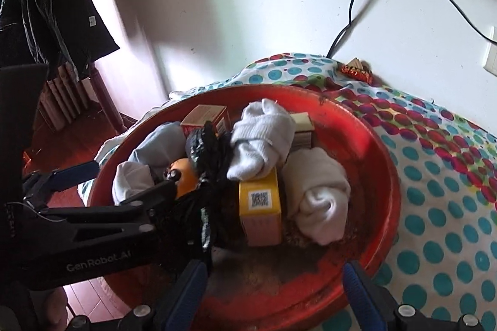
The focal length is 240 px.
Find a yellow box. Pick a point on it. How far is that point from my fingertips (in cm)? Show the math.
Where the fingertips would meet: pixel (275, 263), depth: about 12.9 cm
Yellow box: pixel (259, 195), depth: about 17.8 cm
Forward = object depth - fingertip depth = 17.8 - 12.9 = 4.9 cm
Right of the fingertips: about -1.2 cm
Down from the fingertips: about -3.9 cm
Distance = sqrt(forward^2 + right^2 + down^2) = sqrt(4.9^2 + (-1.2)^2 + (-3.9)^2) = 6.4 cm
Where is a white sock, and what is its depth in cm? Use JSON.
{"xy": [261, 139], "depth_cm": 16.6}
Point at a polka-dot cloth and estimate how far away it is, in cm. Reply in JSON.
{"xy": [466, 261], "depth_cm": 17.8}
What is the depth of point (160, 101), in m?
0.952
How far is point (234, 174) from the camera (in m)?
0.176
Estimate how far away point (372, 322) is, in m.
0.073
